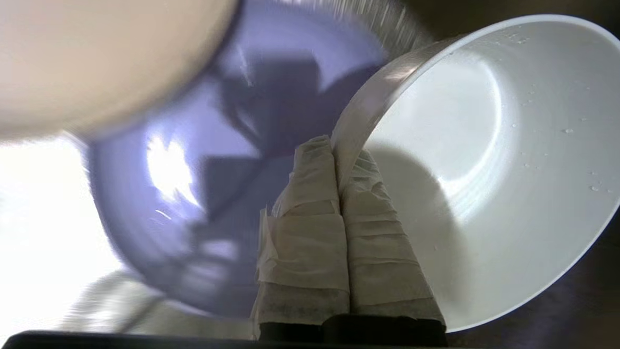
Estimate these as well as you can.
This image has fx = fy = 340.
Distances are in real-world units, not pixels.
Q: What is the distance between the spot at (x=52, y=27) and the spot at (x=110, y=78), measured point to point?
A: From the spot at (x=52, y=27) to the spot at (x=110, y=78) it is 4.3 cm.
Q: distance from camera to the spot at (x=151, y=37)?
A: Seen from the camera, the spot at (x=151, y=37) lies at a depth of 19.8 cm.
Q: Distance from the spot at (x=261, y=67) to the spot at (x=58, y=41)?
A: As the crow flies, the spot at (x=58, y=41) to the spot at (x=261, y=67) is 11.8 cm.
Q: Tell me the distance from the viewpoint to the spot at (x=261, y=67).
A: The range from the camera to the spot at (x=261, y=67) is 22.2 cm.
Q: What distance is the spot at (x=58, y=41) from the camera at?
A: The scene depth at the spot at (x=58, y=41) is 19.0 cm.
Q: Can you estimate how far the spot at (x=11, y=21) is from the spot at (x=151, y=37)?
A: The distance separating the spot at (x=151, y=37) and the spot at (x=11, y=21) is roughly 7.3 cm.
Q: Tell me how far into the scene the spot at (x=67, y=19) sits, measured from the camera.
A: Measured from the camera, the spot at (x=67, y=19) is 19.0 cm away.
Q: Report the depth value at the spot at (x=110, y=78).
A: Looking through the camera, the spot at (x=110, y=78) is about 19.4 cm away.
